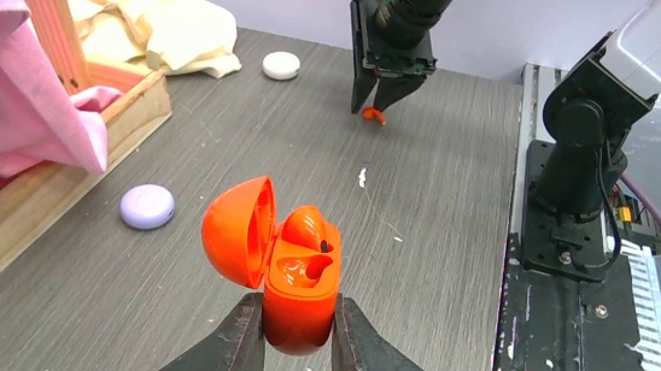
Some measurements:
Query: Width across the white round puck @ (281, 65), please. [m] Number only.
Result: 0.049
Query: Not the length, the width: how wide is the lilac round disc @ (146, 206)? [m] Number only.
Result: 0.048
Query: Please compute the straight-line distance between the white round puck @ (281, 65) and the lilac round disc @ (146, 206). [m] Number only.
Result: 0.303
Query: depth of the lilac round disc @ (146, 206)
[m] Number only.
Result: 0.425
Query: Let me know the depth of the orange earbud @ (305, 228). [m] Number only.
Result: 0.143
